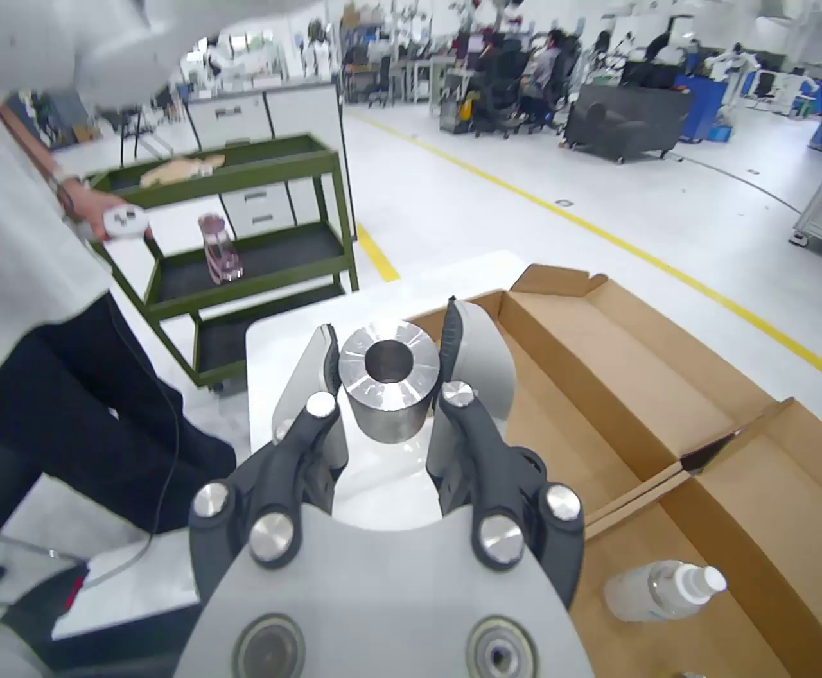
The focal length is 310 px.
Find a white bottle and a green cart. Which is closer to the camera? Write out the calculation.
White bottle: at (661, 587), depth ~ 19.9 cm
Green cart: at (266, 256), depth ~ 111.2 cm
Depths: 19.9 < 111.2
Answer: white bottle
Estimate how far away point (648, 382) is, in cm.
38.1
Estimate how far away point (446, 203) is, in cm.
231.1
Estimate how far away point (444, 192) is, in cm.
245.6
